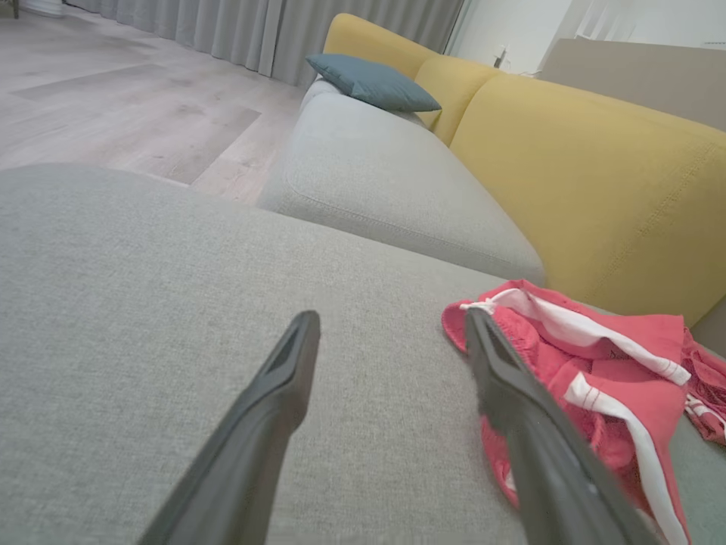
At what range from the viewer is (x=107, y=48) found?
2.272m

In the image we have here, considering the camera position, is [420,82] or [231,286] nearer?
[231,286]

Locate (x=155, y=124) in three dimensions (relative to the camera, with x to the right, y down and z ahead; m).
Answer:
(-0.818, -0.585, 1.526)

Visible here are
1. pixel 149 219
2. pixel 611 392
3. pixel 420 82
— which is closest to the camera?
pixel 611 392

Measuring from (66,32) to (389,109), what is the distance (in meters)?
2.092

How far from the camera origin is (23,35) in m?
1.933

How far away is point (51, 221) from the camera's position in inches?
11.51

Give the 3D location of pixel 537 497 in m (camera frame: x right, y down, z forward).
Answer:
(0.030, 0.039, 0.060)

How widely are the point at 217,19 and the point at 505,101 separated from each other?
2943 mm

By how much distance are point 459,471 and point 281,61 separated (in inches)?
147.75

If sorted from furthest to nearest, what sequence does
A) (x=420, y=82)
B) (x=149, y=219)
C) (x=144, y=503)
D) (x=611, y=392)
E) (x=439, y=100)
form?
(x=420, y=82)
(x=439, y=100)
(x=149, y=219)
(x=611, y=392)
(x=144, y=503)

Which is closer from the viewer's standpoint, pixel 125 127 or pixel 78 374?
pixel 78 374

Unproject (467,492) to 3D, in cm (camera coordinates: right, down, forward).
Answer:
(6.0, 12.5, 20.0)

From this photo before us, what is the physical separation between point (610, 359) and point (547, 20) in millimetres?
1977

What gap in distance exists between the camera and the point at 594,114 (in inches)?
31.22

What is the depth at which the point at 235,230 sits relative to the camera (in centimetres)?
36.3

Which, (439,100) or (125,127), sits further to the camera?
(439,100)

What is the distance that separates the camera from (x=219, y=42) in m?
3.197

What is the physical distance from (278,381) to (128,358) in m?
0.172

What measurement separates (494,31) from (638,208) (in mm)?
2194

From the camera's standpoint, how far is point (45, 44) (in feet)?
6.327

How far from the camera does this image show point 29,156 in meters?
1.033

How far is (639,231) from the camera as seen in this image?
23.74 inches
